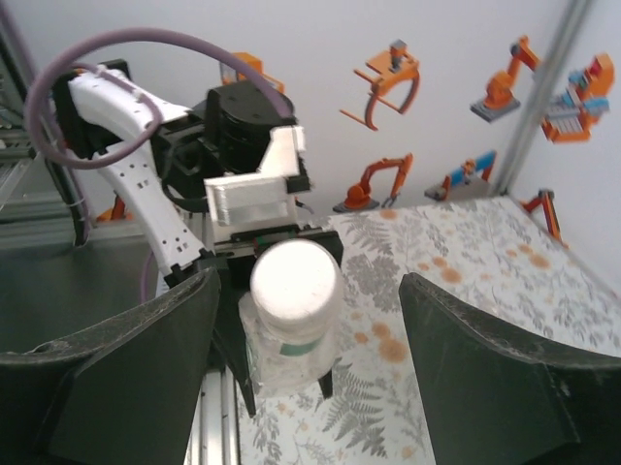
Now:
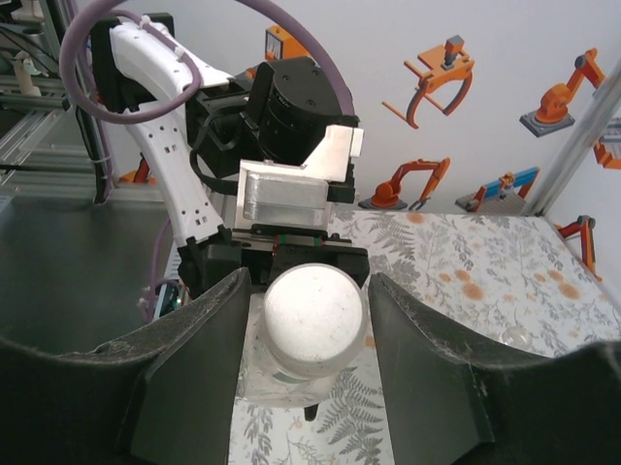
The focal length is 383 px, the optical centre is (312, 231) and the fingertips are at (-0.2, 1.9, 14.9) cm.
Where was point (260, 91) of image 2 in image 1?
[212, 115]
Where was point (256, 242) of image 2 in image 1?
[238, 249]
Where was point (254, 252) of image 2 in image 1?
[239, 259]
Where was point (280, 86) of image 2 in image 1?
[228, 107]
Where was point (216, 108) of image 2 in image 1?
[177, 139]
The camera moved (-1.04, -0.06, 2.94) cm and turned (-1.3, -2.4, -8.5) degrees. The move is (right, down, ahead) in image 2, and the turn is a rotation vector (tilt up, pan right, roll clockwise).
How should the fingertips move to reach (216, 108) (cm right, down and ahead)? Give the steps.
Same point in image 1: (177, 139)
Lens distortion: small
With the camera's turn undone = (177, 139) rotated by (1.3, 2.4, 8.5) degrees = (209, 113)
Parallax in x = 209 - 216 = -7 px, too small to triangulate
Depth: about 31.7 cm
Right of the camera = (x - centre x) * depth / focal length = (216 - 312) * 31.7 / 383 = -7.9 cm
Down from the camera = (y - centre y) * depth / focal length = (108 - 231) * 31.7 / 383 = -10.2 cm
From the fingertips = (right, down, depth) - fingertips = (-7.9, -10.2, 31.7) - (-0.2, 1.9, 14.9) = (-7.7, -12.1, 16.8) cm
If I closed now, would that point be between the fingertips? no
